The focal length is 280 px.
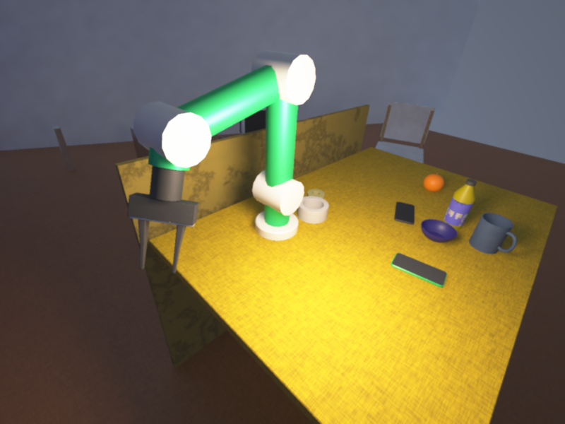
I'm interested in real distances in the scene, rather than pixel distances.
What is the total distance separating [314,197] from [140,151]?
214.4 cm

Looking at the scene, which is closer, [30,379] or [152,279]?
[152,279]

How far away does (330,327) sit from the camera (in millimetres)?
654

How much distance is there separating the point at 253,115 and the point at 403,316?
1.855 metres

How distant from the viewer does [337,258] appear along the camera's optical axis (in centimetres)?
85.6

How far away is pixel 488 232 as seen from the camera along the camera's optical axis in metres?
0.881

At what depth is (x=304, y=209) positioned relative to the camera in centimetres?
98.7

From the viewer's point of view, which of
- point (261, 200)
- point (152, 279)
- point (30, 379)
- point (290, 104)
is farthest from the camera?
point (30, 379)

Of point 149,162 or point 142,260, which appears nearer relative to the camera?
point 149,162

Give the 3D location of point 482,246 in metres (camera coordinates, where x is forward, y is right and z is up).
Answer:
(0.909, 0.638, -0.112)

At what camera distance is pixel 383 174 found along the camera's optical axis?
138.0cm

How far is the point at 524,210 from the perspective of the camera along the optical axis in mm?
1155

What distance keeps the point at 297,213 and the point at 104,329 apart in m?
1.266

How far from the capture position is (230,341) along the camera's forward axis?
1487mm

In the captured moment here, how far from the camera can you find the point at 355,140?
168.7cm

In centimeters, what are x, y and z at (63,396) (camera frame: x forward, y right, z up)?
(123.5, -94.9, -79.9)

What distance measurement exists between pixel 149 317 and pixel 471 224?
5.335 ft

